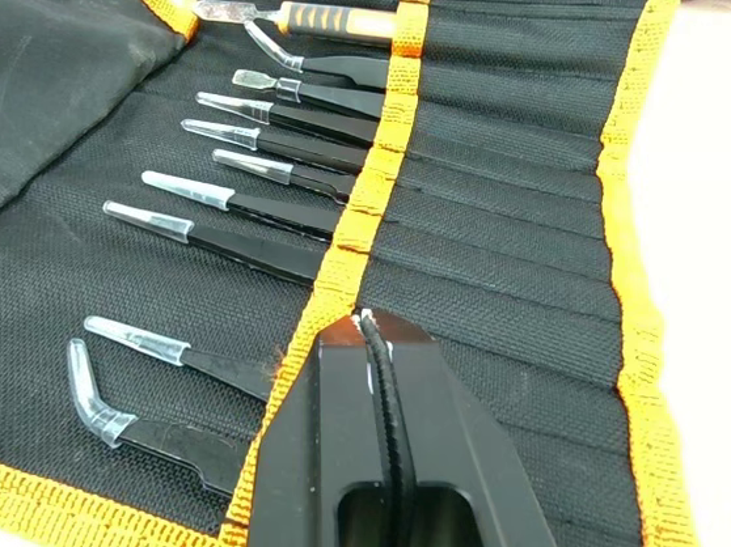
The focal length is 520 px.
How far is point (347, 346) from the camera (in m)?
0.08
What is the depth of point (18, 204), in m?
0.13
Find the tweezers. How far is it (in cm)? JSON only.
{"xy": [334, 127], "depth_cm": 15.7}
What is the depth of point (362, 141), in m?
0.15
